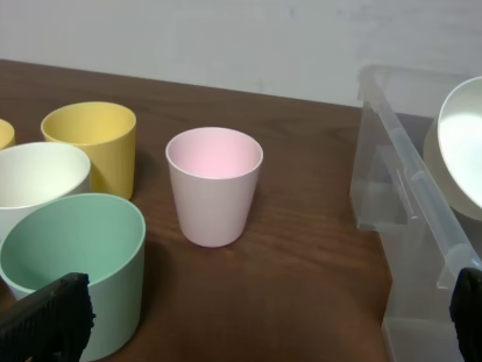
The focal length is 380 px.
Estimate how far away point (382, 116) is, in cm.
27.2
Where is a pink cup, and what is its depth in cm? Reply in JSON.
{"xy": [213, 155], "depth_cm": 34.2}
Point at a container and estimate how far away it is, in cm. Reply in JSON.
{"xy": [437, 242], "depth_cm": 16.7}
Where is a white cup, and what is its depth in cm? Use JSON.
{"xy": [35, 172], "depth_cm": 29.1}
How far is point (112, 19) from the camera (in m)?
0.590
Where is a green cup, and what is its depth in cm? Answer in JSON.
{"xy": [79, 235], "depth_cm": 25.4}
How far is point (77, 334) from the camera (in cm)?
8.8
